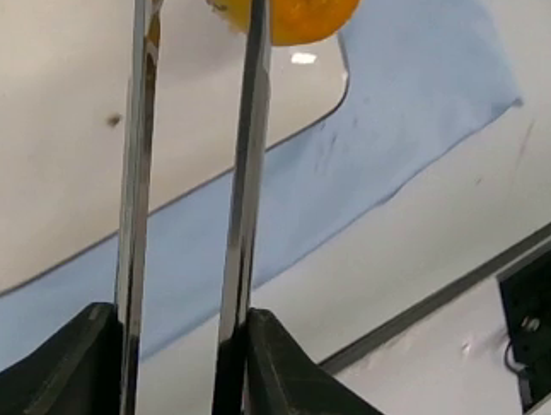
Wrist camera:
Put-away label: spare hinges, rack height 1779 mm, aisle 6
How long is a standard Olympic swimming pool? 50 metres
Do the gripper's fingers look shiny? Yes, the fingers have a shiny, reflective surface.
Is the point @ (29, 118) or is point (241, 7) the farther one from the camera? The point @ (29, 118)
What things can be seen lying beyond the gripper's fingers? There is a blue cloth, a pale board with a dark rim, part of a rounded orange-yellow object and something black at the right edge.
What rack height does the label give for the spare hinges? 1779 mm
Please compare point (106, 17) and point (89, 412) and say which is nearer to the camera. Point (89, 412)
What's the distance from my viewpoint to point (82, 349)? 4 inches
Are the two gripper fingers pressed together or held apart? The two fingers are held apart with a gap between them.
